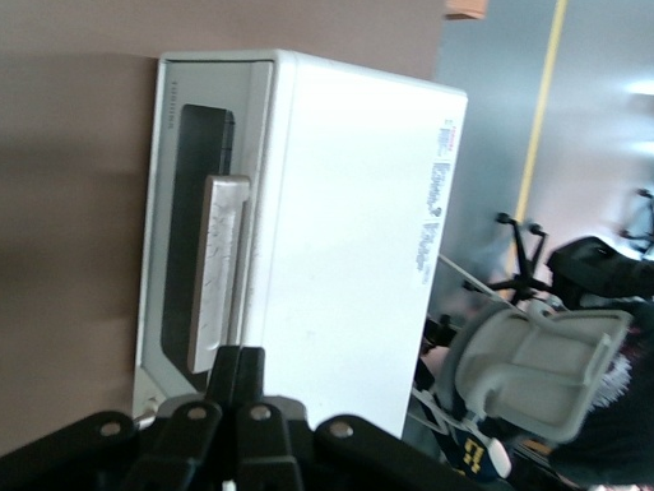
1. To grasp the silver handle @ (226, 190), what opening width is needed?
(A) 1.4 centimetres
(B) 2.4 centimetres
(B)
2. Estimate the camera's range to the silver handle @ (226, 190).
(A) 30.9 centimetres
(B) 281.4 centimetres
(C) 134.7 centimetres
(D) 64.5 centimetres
(A)
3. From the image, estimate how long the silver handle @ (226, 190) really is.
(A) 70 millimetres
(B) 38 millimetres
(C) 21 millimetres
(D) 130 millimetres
(D)
